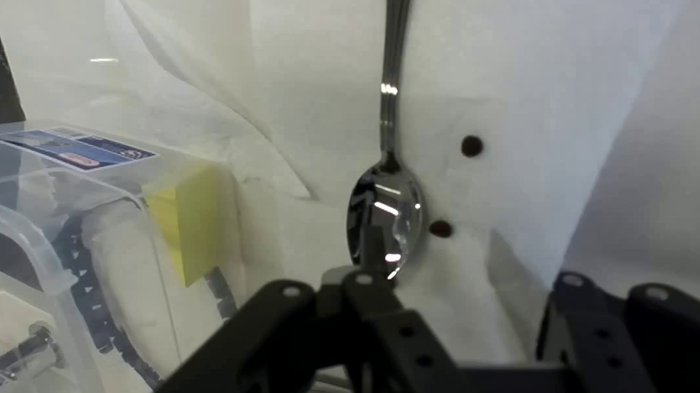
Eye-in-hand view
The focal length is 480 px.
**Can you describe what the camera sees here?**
A shiny metal spoon lies on a white, paper-like surface, with two small dark round objects to its right. On the left is a clear plastic container with a blue label, and a yellow item and some dark parts can be seen there too. Black gripper parts cover much of the bottom of the view.

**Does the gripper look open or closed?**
The gripper looks open, with a gap between its black parts on the left and right.

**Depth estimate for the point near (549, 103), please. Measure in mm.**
169

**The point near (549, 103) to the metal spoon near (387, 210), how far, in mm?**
75

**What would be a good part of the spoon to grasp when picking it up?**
The narrow handle

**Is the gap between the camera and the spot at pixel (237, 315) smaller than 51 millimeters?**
Nope.

